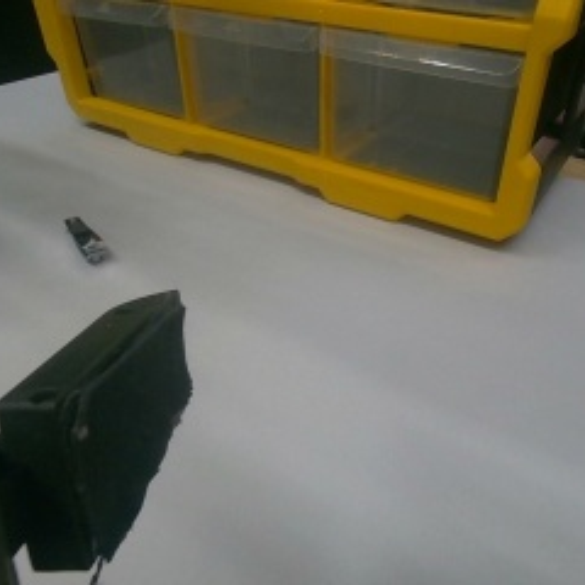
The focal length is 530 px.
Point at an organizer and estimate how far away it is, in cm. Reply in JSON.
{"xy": [400, 103], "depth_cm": 30.2}
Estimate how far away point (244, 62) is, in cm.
34.5
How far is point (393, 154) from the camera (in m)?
0.322
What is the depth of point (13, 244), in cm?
30.2
